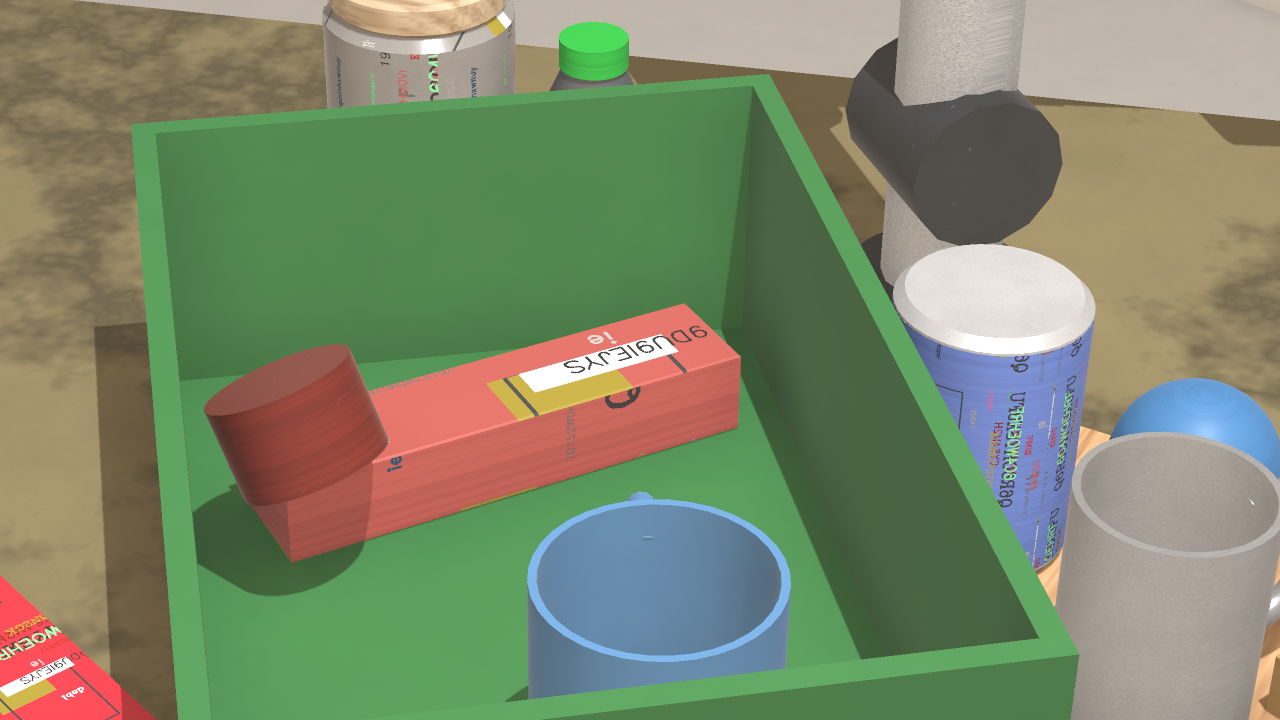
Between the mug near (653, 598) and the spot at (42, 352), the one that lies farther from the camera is the spot at (42, 352).
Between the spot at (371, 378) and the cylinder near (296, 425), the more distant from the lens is the spot at (371, 378).
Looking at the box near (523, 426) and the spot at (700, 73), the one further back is the spot at (700, 73).
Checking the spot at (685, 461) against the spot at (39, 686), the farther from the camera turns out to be the spot at (685, 461).
